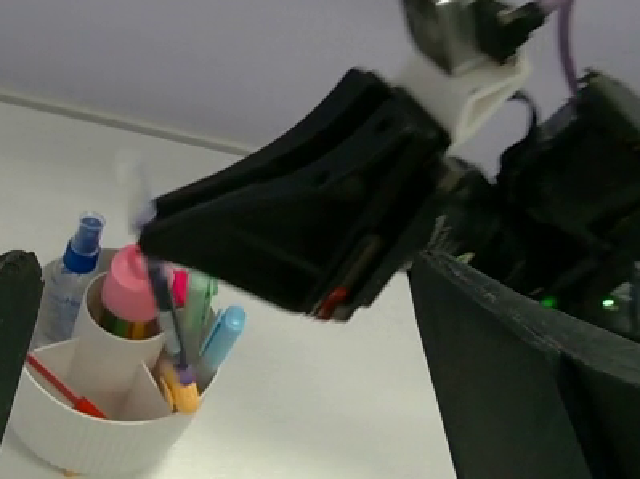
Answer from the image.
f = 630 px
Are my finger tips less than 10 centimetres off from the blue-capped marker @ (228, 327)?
Nope.
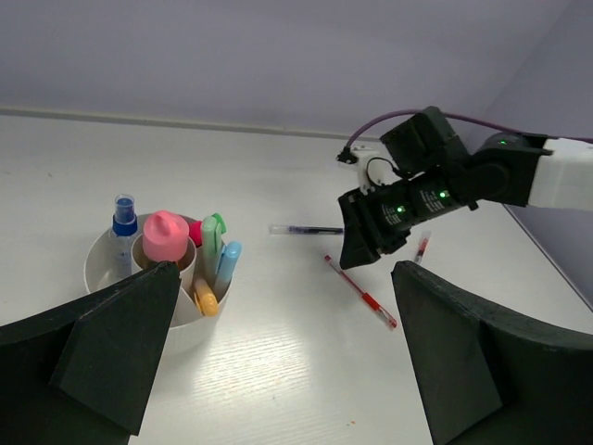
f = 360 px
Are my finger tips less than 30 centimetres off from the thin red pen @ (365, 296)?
Nope.
